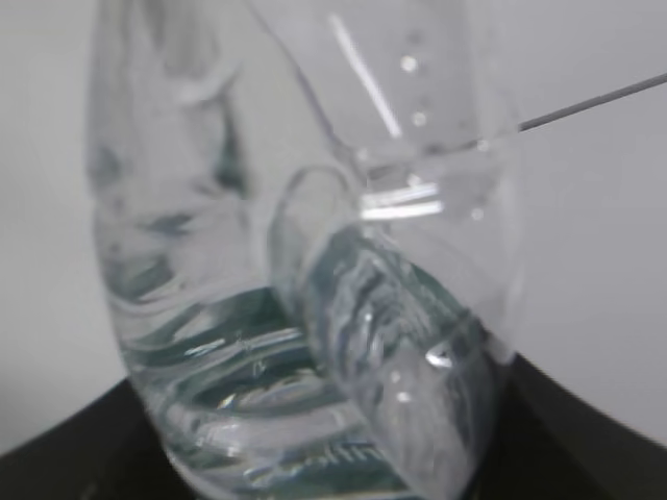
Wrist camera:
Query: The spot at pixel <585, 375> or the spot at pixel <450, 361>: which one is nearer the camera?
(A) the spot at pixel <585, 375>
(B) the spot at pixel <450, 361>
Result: (B) the spot at pixel <450, 361>
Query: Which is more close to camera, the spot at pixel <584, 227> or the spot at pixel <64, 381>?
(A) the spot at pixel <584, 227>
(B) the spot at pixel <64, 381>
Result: (B) the spot at pixel <64, 381>
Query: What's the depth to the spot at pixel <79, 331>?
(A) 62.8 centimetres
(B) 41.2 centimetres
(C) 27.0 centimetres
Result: (C) 27.0 centimetres
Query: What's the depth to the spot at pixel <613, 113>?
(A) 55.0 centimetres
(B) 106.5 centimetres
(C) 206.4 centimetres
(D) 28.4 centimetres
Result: (D) 28.4 centimetres
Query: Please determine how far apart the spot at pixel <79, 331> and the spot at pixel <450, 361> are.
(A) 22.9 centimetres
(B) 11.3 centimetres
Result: (A) 22.9 centimetres
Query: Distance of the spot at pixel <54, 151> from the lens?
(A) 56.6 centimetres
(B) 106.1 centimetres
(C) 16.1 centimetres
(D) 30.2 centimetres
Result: (D) 30.2 centimetres
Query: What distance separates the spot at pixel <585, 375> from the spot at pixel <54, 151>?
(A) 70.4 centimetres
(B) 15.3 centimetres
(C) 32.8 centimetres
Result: (C) 32.8 centimetres
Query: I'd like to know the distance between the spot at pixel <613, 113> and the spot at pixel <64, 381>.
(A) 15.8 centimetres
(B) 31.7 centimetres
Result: (B) 31.7 centimetres
